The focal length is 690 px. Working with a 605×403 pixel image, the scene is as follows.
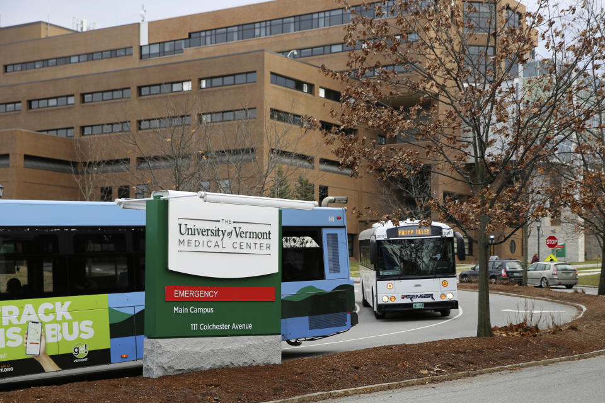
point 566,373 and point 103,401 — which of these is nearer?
point 103,401

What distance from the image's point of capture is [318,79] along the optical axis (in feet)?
195

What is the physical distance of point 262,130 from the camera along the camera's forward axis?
39.2 meters

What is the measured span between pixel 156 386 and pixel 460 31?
1104cm

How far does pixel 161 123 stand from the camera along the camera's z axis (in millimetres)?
43562

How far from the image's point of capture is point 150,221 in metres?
9.49

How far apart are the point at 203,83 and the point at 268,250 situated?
153ft

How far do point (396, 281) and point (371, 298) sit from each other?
2.51 meters

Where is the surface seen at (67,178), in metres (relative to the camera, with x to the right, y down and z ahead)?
(-20.48, -2.00, 59.91)

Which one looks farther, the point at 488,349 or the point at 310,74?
the point at 310,74

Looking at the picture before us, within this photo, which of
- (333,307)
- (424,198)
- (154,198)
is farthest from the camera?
(424,198)

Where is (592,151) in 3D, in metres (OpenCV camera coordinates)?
(6.76, -1.17, 16.06)

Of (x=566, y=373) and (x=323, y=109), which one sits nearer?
(x=566, y=373)

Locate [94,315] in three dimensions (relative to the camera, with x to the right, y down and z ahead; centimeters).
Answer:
(-332, 181, 1096)

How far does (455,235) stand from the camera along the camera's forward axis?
803 inches

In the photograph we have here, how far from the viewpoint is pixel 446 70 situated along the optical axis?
13.9m

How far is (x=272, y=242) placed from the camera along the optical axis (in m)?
10.6

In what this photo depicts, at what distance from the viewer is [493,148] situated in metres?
36.9

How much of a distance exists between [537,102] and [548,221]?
6114 cm

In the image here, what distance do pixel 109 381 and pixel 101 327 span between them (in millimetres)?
1958

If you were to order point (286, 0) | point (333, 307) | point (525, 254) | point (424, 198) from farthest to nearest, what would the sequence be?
point (286, 0) > point (525, 254) > point (424, 198) > point (333, 307)

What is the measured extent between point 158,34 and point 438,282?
6308 cm

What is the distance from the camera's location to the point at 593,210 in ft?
90.4
